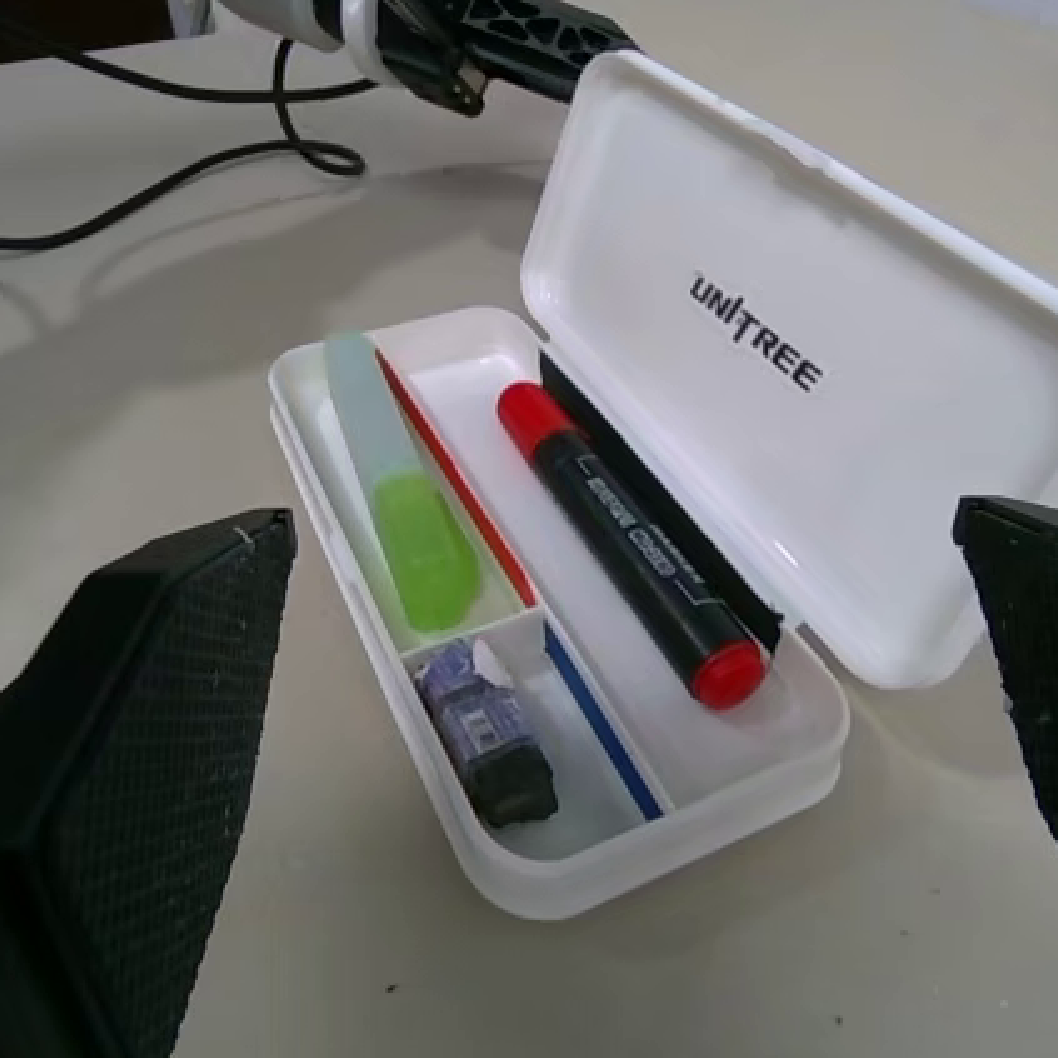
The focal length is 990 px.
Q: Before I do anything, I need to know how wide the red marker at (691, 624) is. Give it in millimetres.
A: 16 millimetres
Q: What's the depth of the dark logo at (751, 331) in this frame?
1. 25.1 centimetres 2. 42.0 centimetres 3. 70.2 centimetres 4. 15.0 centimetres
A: 1.
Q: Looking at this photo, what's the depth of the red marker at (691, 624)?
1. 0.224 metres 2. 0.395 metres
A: 1.
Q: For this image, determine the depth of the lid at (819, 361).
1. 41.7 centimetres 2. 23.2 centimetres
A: 2.
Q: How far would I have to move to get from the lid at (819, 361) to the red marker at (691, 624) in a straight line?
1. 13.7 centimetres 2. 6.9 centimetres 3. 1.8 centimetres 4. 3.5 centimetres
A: 2.
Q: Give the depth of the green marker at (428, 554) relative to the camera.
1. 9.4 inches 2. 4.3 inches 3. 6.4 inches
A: 1.
